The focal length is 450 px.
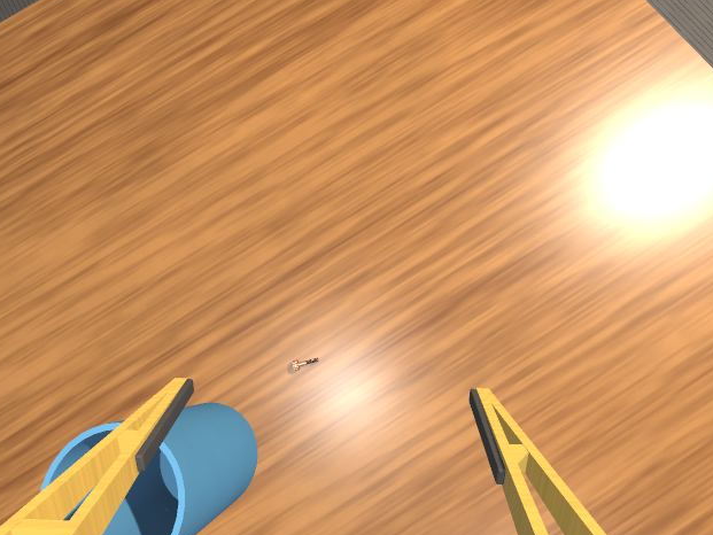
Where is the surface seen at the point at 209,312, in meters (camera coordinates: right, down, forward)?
(-0.105, 0.032, 0.321)

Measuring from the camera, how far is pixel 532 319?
0.299m

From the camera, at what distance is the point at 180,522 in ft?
0.639

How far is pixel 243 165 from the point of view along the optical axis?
0.342 metres

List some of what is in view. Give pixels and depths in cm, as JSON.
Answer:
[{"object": "bolt", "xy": [303, 363], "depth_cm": 30.2}, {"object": "mug", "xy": [201, 467], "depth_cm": 21.8}]

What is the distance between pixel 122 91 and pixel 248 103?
108 millimetres

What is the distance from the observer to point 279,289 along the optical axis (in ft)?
1.048

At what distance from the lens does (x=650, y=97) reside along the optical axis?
0.323 meters

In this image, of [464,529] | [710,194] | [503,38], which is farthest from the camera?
[503,38]

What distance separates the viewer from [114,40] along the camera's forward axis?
0.377 metres

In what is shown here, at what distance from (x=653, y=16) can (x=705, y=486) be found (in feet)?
1.080

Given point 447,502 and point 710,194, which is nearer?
point 447,502

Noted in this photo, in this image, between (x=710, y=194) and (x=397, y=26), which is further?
(x=397, y=26)

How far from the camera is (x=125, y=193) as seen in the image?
34.6cm

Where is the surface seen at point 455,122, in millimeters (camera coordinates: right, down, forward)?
(74, -109, 333)

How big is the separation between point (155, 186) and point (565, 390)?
328 mm

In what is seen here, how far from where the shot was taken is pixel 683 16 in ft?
3.916

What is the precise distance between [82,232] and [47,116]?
0.109 meters
